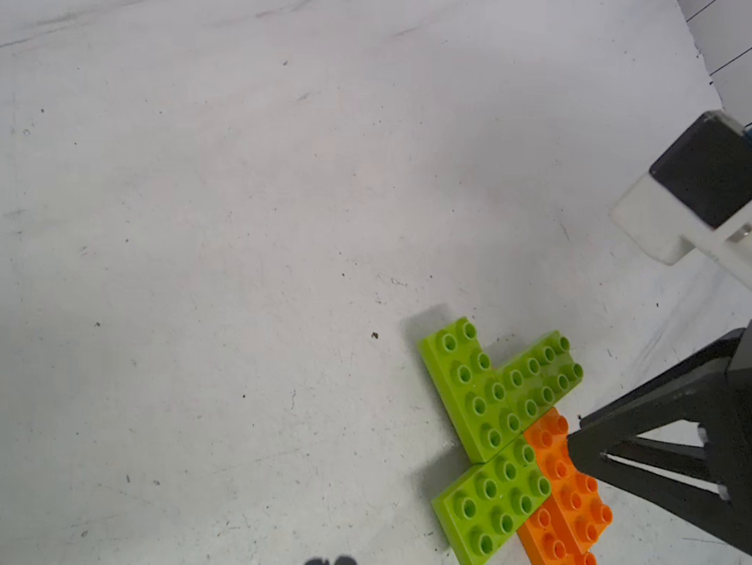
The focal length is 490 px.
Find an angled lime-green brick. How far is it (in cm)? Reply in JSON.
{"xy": [500, 491], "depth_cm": 23.4}
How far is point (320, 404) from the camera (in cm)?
22.6
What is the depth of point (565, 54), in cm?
44.1
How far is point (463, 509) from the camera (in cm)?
22.3
